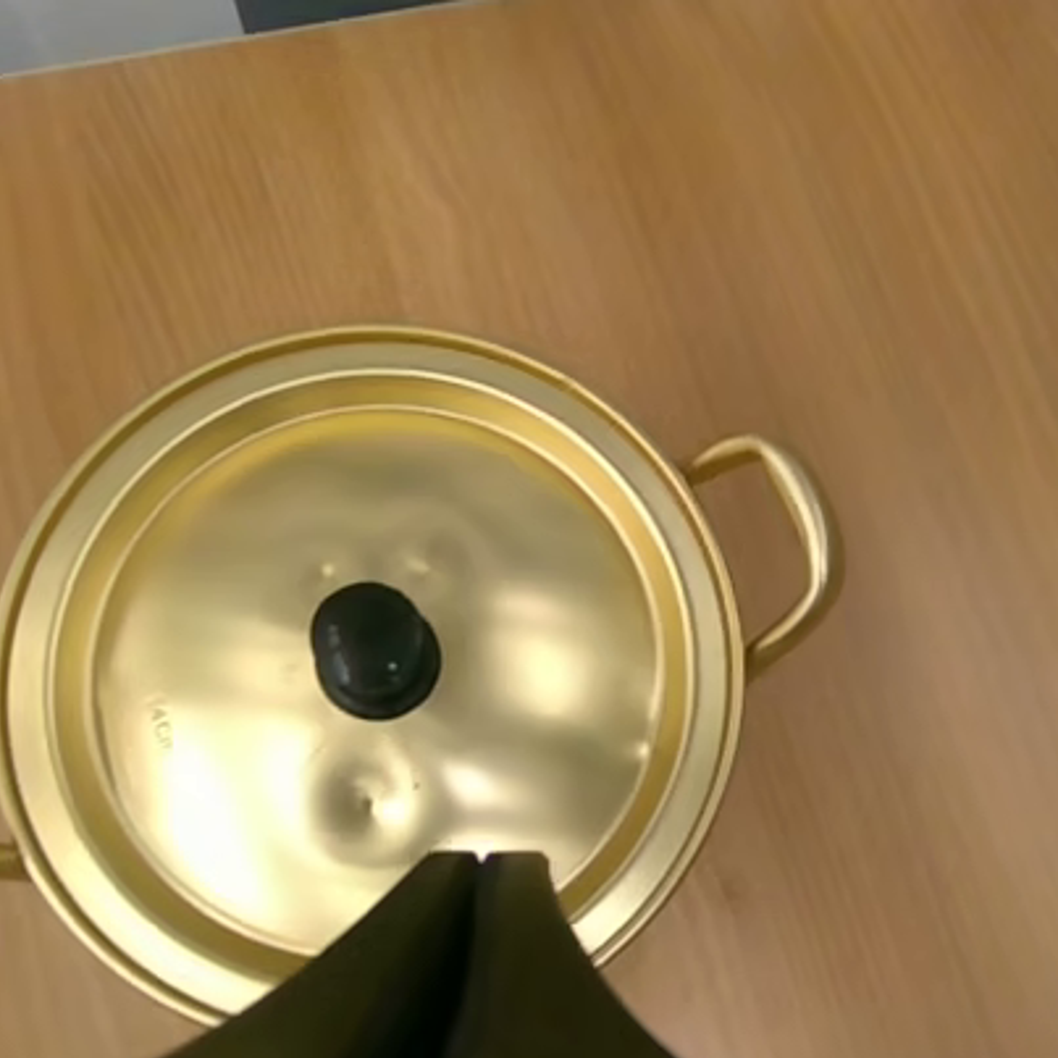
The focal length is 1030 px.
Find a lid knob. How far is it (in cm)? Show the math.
Position in the image: (371, 636)
Edge pixels: (375, 584), (375, 718)
Size in the image = 718 - 584 = 134 px
Actual size ≈ 2.8 cm
Distance = focal length × actual size / size in the image = 1030 × 2.8 / 134 = 21.5 cm
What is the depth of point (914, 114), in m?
0.38
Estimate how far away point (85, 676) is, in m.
0.23
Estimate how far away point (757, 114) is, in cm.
37.5
